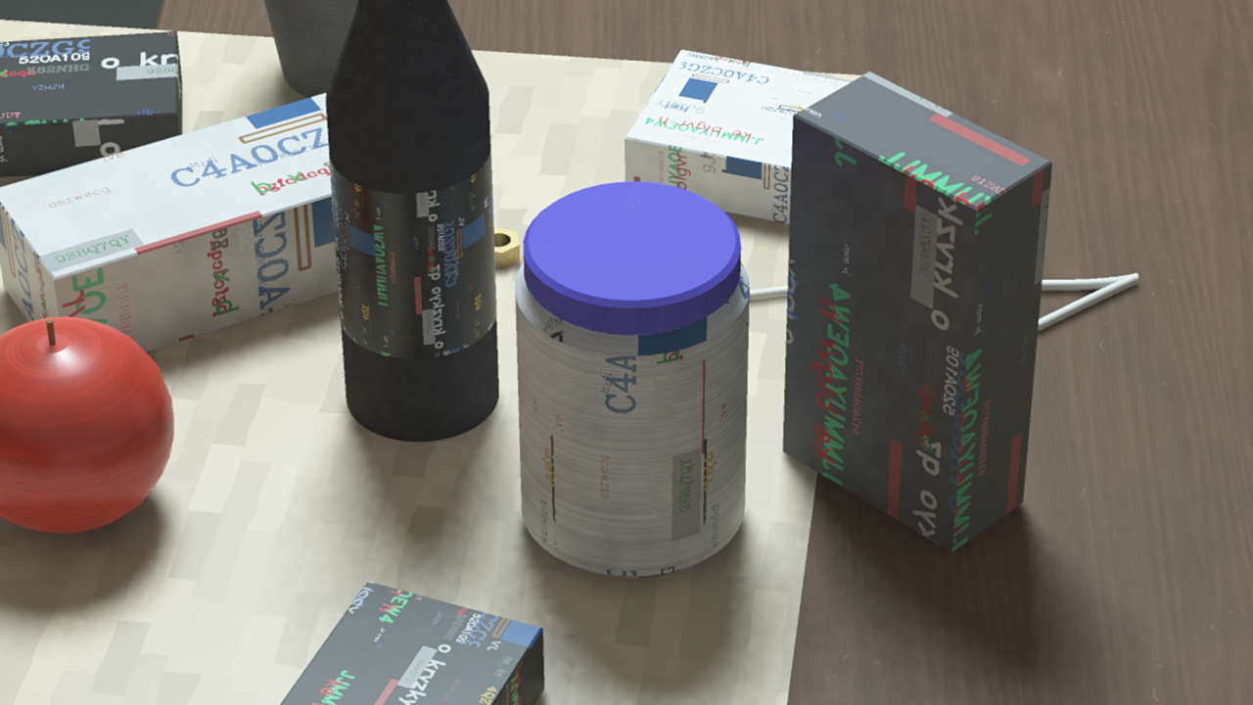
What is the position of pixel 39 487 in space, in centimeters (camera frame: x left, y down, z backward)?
(21.0, 4.8, -119.9)

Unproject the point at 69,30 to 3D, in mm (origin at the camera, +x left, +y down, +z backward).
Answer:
(254, -147, -1528)

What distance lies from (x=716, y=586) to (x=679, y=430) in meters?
0.072

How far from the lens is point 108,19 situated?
3.027 metres

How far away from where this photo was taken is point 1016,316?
3.902 feet

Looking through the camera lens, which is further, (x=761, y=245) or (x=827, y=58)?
(x=827, y=58)

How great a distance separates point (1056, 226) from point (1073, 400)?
11.9 centimetres

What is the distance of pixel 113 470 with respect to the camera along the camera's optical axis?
47.40 inches

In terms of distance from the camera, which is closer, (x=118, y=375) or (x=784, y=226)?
(x=118, y=375)

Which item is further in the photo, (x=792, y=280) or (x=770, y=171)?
(x=770, y=171)

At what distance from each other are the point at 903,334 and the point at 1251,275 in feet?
0.776

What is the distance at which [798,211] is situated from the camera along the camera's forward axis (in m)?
1.208

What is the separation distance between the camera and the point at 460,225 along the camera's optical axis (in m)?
1.232

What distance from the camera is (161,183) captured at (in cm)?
134.1

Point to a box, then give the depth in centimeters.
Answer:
[179, 229], 131.5 centimeters

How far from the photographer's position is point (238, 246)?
1.325 metres

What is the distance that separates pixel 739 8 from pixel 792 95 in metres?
0.125

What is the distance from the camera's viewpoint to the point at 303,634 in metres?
1.197
